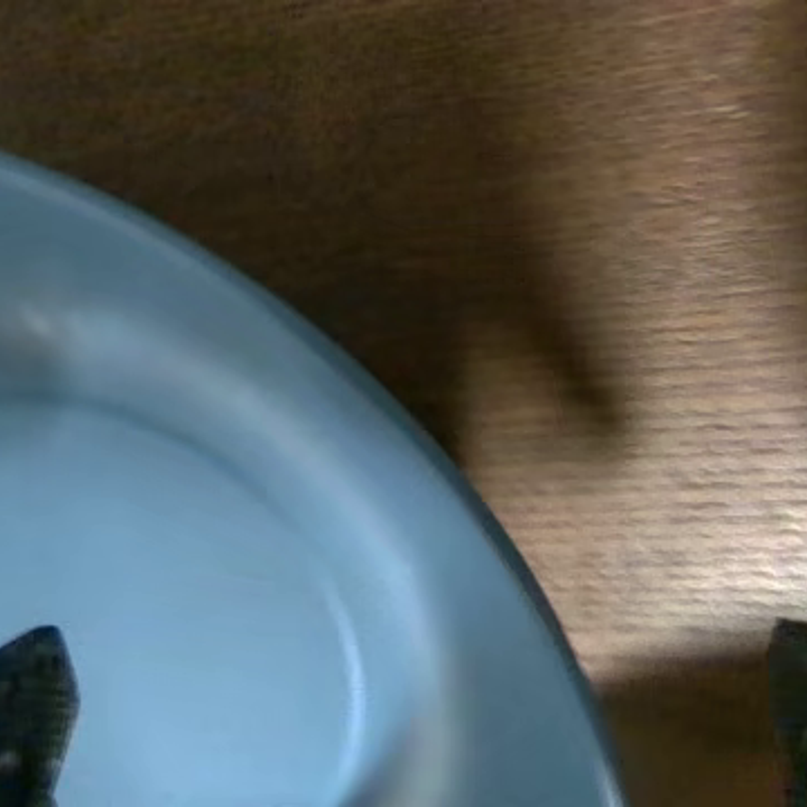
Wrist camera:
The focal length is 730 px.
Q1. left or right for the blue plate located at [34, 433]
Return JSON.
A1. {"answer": "left"}

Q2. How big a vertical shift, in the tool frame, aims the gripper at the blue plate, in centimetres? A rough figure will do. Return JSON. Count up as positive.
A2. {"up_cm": 1}

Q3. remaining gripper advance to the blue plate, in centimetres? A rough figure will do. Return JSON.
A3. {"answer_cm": 5}

